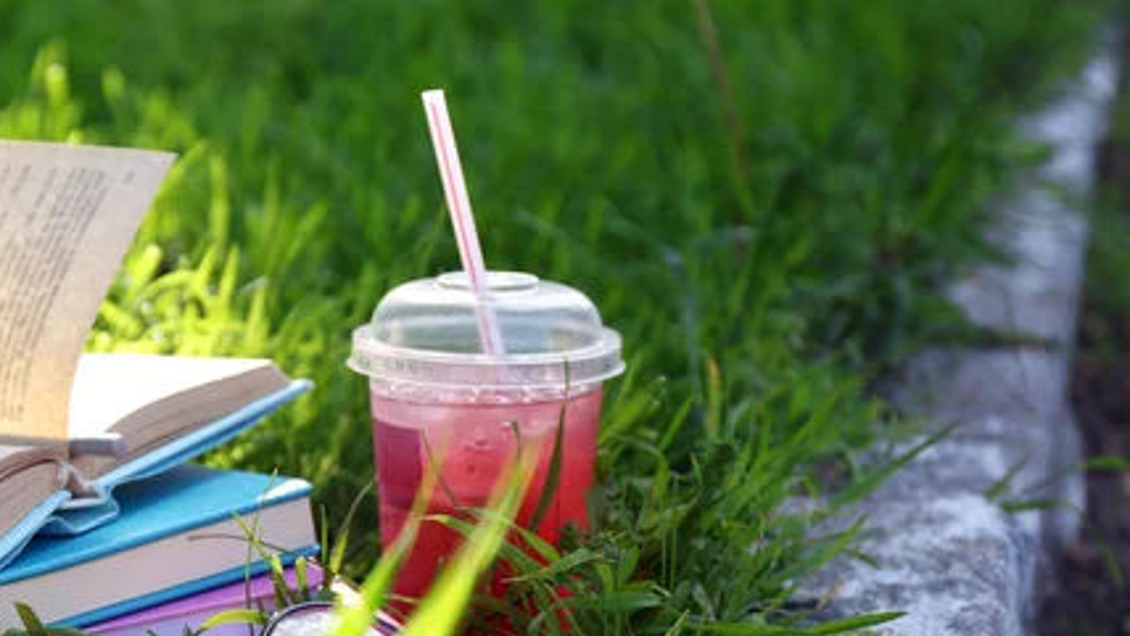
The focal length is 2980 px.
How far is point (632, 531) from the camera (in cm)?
102.4
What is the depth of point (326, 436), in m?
1.185
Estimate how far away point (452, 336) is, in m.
1.014
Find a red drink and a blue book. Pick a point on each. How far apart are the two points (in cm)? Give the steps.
Red drink: pixel (481, 405), depth ~ 98.9 cm
Blue book: pixel (154, 547), depth ~ 99.7 cm
Offset in the image plane ~ 11.9 cm
Depth offset = 99.7 - 98.9 = 0.8 cm
Distance = sqrt(offset in the image plane**2 + depth offset**2) = sqrt(11.9**2 + 0.8**2) = 11.9 cm
